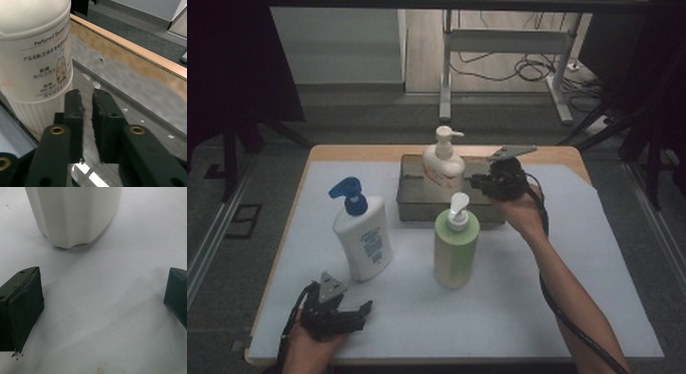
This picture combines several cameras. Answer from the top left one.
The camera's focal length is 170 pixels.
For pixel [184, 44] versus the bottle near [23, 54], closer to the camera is the bottle near [23, 54].
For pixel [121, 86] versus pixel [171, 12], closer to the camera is pixel [121, 86].
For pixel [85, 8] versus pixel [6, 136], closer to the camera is pixel [6, 136].
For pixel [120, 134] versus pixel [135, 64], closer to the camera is pixel [120, 134].
